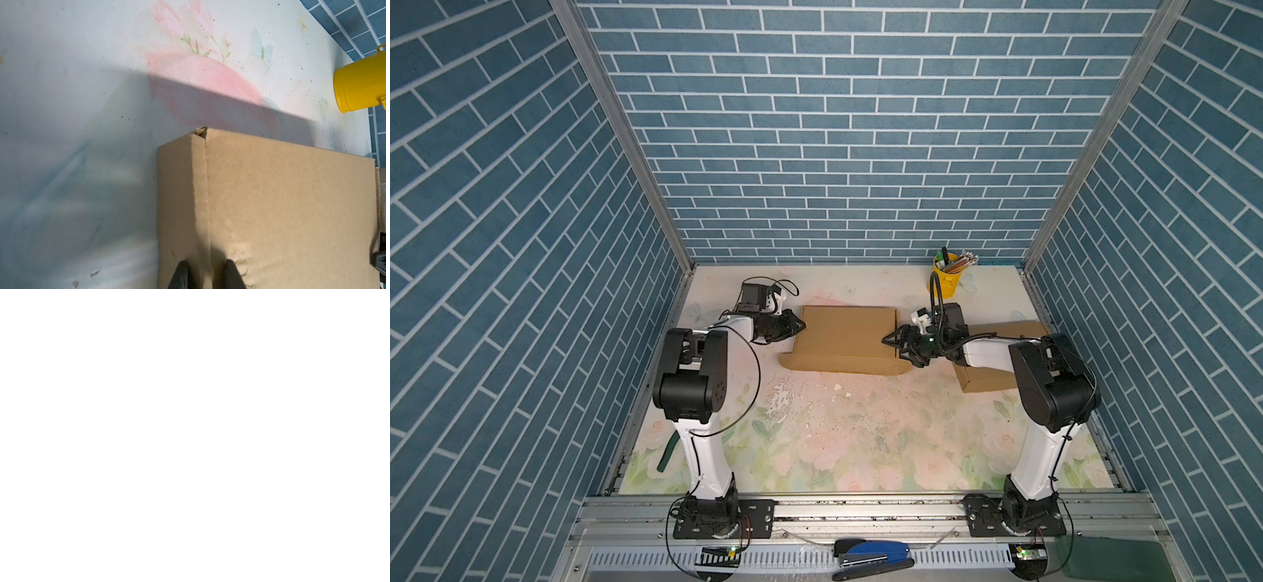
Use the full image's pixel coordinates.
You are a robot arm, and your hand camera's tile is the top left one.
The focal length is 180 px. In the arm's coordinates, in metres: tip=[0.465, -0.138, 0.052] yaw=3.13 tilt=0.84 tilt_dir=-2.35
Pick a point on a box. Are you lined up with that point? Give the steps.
Box: pixel (289, 210)
Spot straight below the gripper: (202, 268)
Error right in the picture ≈ 0.069 m
Error up in the picture ≈ 0.023 m
Picture right, in the arm's axes = (cos(yaw), sin(yaw)) = (cos(3.13), sin(3.13)) = (-1.000, 0.012)
Picture up, in the arm's axes = (-sin(yaw), cos(yaw)) = (-0.012, -1.000)
Move = error right × picture right + error up × picture up = 0.069 × (-1.000, 0.012) + 0.023 × (-0.012, -1.000) = (-0.069, -0.022) m
New position = tip + move = (0.465, -0.138) + (-0.069, -0.022) = (0.396, -0.160) m
Length of the move = √((-0.069)² + (-0.022)²) = 0.072 m
Lined up (within 0.02 m)? 0.072 ≥ 0.02, so no
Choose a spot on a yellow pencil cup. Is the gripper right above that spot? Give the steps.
Yellow pencil cup: pixel (375, 75)
Spot straight below the gripper: (202, 268)
Error right in the picture ≈ 0.382 m
Error up in the picture ≈ 0.223 m
Picture right, in the arm's axes = (cos(yaw), sin(yaw)) = (cos(3.13), sin(3.13)) = (-1.000, 0.012)
Picture up, in the arm's axes = (-sin(yaw), cos(yaw)) = (-0.012, -1.000)
Move = error right × picture right + error up × picture up = 0.382 × (-1.000, 0.012) + 0.223 × (-0.012, -1.000) = (-0.385, -0.218) m
New position = tip + move = (0.465, -0.138) + (-0.385, -0.218) = (0.080, -0.356) m
Length of the move = √((-0.385)² + (-0.218)²) = 0.442 m
Lined up (within 0.02 m)? 0.442 ≥ 0.02, so no
